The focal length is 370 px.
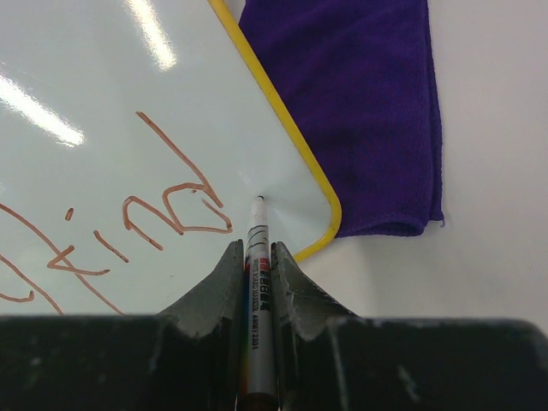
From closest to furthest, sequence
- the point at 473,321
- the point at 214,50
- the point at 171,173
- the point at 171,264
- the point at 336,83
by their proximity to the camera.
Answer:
the point at 473,321, the point at 214,50, the point at 171,173, the point at 171,264, the point at 336,83

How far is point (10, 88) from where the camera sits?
16.0 cm

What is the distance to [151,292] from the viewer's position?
0.714 ft

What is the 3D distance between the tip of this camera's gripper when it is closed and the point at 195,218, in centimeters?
6.8

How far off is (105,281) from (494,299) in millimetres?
210

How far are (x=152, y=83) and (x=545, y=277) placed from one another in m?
0.212

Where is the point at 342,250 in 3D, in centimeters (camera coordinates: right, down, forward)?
(4.2, 2.8, 23.0)

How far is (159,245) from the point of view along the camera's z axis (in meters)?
0.208

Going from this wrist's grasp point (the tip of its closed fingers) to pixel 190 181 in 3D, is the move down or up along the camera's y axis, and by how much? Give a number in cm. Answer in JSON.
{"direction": "up", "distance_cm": 3.0}

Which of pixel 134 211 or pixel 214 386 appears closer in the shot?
pixel 214 386

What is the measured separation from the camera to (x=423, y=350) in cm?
3.2

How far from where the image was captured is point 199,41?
16.7cm

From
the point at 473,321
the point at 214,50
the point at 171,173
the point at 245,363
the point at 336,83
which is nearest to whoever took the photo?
the point at 473,321

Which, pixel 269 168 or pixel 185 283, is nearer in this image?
pixel 269 168

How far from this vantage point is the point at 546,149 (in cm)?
20.5

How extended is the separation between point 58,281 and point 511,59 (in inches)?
11.98

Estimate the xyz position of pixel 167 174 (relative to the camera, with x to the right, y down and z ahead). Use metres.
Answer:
(-0.056, -0.016, 0.192)

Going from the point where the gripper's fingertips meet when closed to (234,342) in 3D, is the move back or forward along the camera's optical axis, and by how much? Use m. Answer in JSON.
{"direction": "back", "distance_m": 0.063}

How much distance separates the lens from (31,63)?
159mm

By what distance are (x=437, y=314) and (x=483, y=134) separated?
0.109 metres

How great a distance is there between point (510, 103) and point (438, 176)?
0.062 metres

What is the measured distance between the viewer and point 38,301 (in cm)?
21.8

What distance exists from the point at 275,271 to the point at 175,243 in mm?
113

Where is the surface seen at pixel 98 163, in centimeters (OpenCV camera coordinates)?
(-8.9, -2.1, 18.3)

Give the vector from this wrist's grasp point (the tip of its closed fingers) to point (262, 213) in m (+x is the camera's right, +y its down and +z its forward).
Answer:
(0.001, -0.013, 0.024)

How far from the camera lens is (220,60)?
172 mm

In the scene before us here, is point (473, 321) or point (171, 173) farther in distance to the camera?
point (171, 173)
